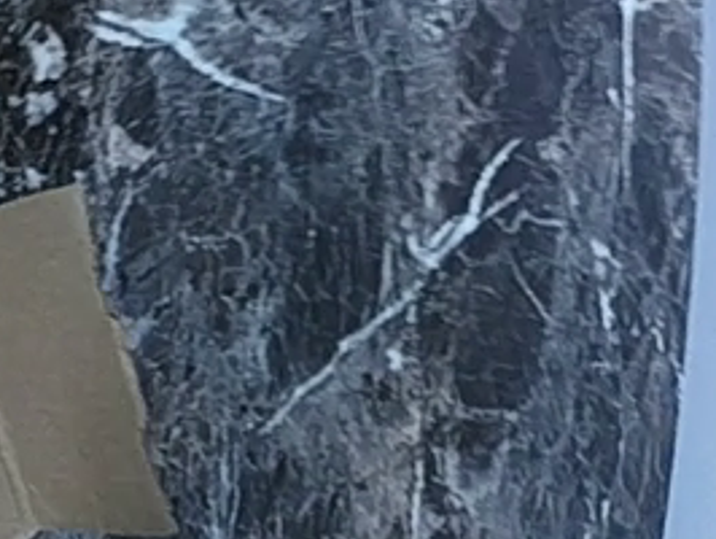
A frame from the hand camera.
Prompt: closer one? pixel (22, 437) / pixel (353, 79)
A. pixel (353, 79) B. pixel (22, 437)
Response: B. pixel (22, 437)

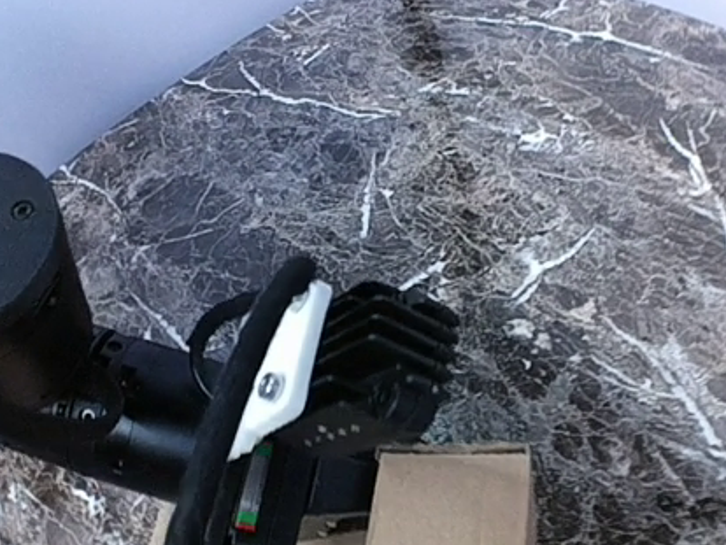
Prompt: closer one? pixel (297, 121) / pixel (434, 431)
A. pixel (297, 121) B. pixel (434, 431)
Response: B. pixel (434, 431)

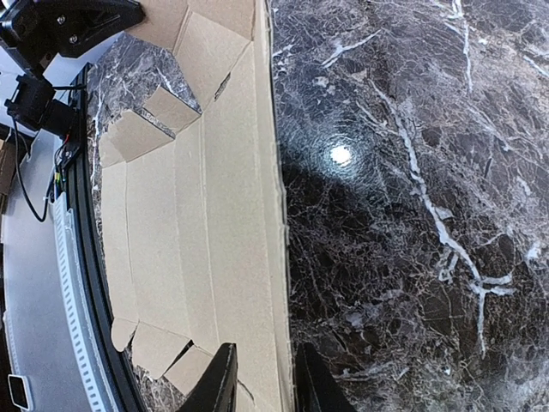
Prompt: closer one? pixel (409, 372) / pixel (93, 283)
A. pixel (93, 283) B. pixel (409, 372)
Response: B. pixel (409, 372)

